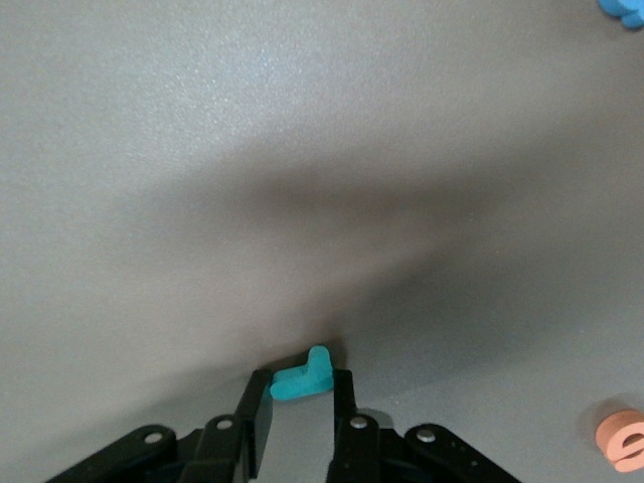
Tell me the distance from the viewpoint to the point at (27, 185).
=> Roughly 133 mm
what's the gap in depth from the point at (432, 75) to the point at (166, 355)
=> Roughly 20 mm
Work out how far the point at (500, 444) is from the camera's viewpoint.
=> Roughly 172 mm
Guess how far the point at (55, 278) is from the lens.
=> Roughly 141 mm
